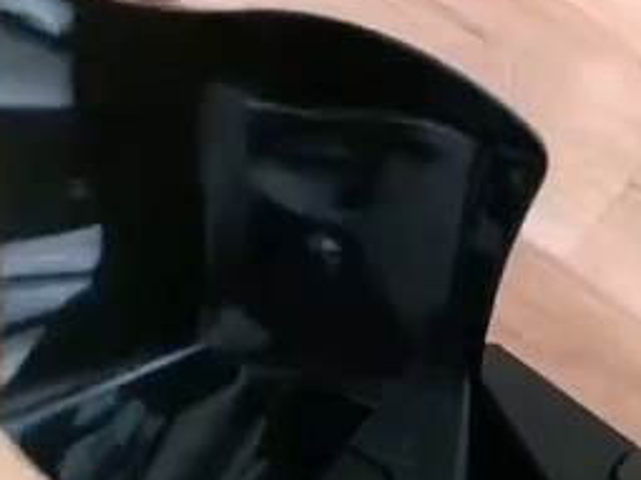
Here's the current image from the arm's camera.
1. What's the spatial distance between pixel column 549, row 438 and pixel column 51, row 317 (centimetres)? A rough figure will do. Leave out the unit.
12
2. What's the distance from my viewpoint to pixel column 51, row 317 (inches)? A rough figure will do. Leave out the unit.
7
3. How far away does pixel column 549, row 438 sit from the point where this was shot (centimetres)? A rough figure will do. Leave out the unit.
7
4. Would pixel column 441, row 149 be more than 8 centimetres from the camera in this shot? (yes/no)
yes
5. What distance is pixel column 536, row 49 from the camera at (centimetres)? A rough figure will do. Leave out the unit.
14
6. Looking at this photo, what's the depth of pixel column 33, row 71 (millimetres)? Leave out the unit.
156
